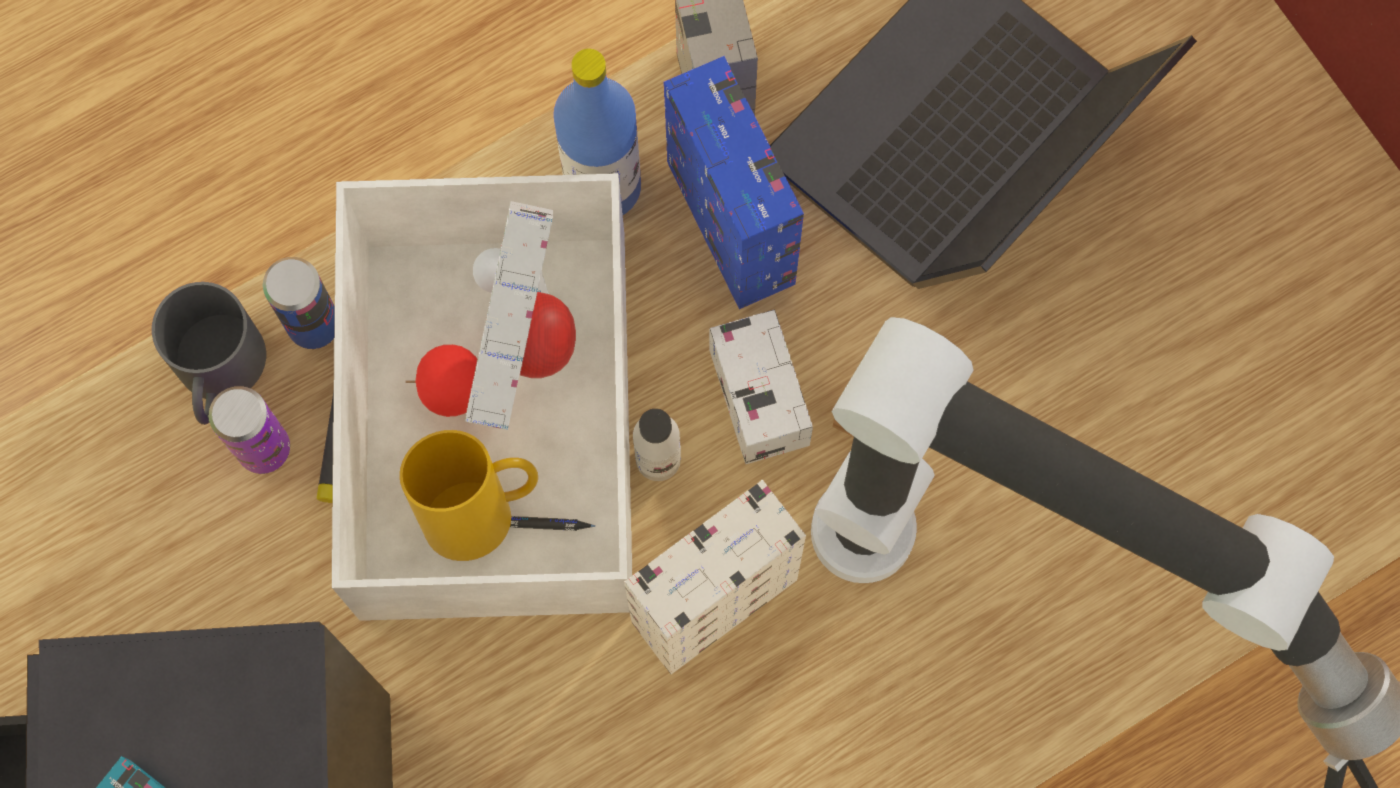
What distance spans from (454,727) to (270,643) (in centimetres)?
40.4

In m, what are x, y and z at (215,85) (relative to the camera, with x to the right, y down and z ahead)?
(-0.628, -0.400, 3.010)

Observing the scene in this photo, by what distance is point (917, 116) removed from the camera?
2326 millimetres

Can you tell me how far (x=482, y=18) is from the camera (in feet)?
9.95

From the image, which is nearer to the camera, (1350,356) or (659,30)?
(1350,356)

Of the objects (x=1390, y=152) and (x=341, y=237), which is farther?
(x=1390, y=152)

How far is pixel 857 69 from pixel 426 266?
47.6cm

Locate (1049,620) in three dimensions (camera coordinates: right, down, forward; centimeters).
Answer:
(33.2, 21.5, 220.5)

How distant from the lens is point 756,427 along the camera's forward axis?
7.149 ft

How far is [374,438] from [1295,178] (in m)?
0.95

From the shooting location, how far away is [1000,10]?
235.8 centimetres

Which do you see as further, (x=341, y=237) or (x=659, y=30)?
(x=659, y=30)

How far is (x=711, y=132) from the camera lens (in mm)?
2114

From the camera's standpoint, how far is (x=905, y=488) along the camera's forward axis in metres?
1.95

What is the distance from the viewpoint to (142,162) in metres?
2.98

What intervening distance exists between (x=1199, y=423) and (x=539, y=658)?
0.68 m

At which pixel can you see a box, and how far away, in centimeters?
(509,315), 207.0 centimeters

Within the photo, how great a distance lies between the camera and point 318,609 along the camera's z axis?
2.21 meters
